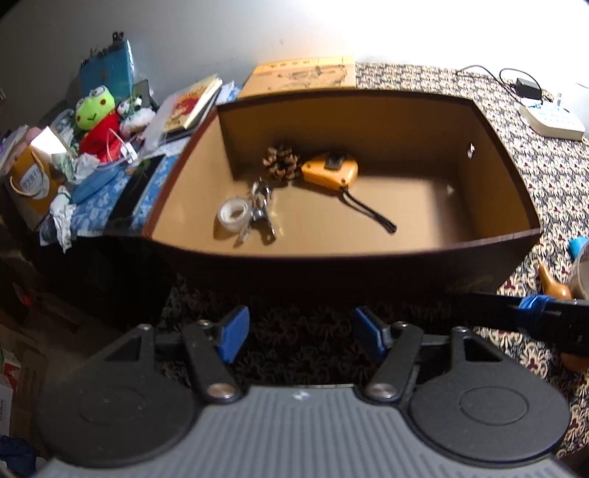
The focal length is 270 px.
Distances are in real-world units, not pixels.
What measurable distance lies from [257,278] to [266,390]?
147 mm

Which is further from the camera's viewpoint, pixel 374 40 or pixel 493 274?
pixel 374 40

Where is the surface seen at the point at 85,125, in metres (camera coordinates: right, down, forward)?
(-0.599, -0.328, 0.520)

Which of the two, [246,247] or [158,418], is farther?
[246,247]

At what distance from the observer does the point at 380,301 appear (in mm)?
238

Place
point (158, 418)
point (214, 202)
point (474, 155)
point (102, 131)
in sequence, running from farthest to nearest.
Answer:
point (102, 131) → point (214, 202) → point (474, 155) → point (158, 418)

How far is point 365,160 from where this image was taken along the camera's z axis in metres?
0.345

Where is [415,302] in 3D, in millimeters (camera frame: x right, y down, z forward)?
(106, 55, 240)

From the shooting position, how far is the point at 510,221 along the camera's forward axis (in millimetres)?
184

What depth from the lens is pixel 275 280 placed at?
202 mm

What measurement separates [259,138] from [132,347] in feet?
1.021

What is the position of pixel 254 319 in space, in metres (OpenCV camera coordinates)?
(-0.047, 0.073, 0.257)

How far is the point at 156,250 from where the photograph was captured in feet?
0.663

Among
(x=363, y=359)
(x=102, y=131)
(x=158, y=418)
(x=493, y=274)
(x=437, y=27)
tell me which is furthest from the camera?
(x=102, y=131)

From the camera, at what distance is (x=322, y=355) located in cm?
22.8

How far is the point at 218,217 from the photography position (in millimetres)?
315

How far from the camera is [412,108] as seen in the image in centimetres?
27.0

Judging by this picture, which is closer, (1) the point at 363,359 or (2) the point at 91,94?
(1) the point at 363,359

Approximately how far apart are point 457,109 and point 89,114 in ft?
2.677

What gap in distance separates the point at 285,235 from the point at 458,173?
238 mm

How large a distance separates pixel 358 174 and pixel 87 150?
644 mm

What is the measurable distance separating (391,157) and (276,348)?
26.9 centimetres

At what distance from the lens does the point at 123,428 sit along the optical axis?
0.038 meters
